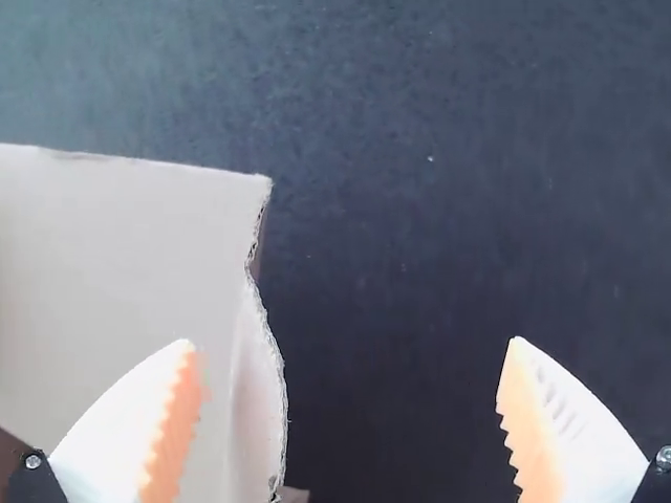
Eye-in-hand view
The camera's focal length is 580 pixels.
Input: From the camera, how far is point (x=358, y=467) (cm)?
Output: 26.6
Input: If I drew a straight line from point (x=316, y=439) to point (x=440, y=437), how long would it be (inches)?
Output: 2.4
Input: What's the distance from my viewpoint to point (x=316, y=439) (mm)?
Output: 272
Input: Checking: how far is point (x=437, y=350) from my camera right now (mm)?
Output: 268
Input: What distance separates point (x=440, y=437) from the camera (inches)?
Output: 10.3
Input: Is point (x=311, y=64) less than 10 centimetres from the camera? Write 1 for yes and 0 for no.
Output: 0
